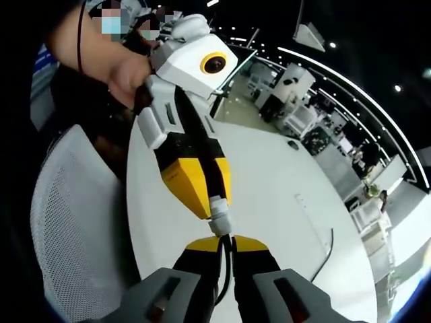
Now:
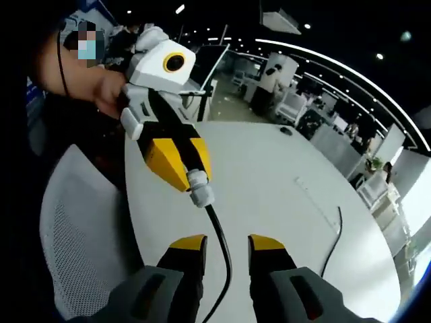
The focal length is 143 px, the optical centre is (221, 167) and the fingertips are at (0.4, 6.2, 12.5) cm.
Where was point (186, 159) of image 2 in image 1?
[210, 183]
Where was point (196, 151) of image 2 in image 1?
[221, 175]
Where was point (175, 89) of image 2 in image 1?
[205, 93]
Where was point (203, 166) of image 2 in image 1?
[225, 192]
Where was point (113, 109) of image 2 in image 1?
[127, 97]
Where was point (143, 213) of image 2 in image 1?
[141, 210]
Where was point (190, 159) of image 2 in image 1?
[213, 183]
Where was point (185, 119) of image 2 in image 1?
[211, 132]
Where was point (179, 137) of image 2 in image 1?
[204, 156]
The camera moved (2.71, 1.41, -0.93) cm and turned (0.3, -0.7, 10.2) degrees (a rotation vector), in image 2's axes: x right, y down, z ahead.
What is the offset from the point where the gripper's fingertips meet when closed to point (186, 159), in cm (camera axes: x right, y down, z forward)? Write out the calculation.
In image 1: (210, 183)
Lens distortion: small
With the camera's turn undone = (210, 183) rotated by (-0.3, 0.7, -10.2) degrees = (215, 185)
Disparity in x = 215 - 186 = 29 px
Pixels from centre = 215 - 221 = -6 px
Depth = (focal length × move right - pixels from centre × move ahead) / disparity = (143 × 2.71 - (-6) × (-0.93)) / 29 = (387.53 - 5.58) / 29 = 381.95 / 29 = 13.2 cm
Right of the camera = (x - centre x) × depth / focal length = (186 - 221) × 13.2 / 143 = -3.2 cm
Down from the camera = (y - centre y) × depth / focal length = (159 - 167) × 13.2 / 143 = -0.7 cm
From the fingertips = (right, down, depth) - fingertips = (-3.2, -0.7, 13.2) - (0.4, 6.2, 12.5) = (-3.6, -6.9, 0.7) cm
Is that point where the fingertips would close? no
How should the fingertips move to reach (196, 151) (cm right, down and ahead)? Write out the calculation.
In image 1: (221, 175)
Lens distortion: small
With the camera's turn undone = (221, 175) rotated by (-0.3, 0.7, -10.2) degrees = (224, 175)
Disparity in x = 224 - 196 = 28 px
Pixels from centre = 224 - 221 = 3 px
Depth = (focal length × move right - pixels from centre × move ahead) / disparity = (143 × 2.71 - 3 × (-0.93)) / 28 = (387.53 - (-2.79)) / 28 = 390.32 / 28 = 13.9 cm
Right of the camera = (x - centre x) × depth / focal length = (196 - 221) × 13.9 / 143 = -2.4 cm
Down from the camera = (y - centre y) × depth / focal length = (151 - 167) × 13.9 / 143 = -1.6 cm
From the fingertips = (right, down, depth) - fingertips = (-2.4, -1.6, 13.9) - (0.4, 6.2, 12.5) = (-2.8, -7.8, 1.4) cm
Is that point where the fingertips would close? no
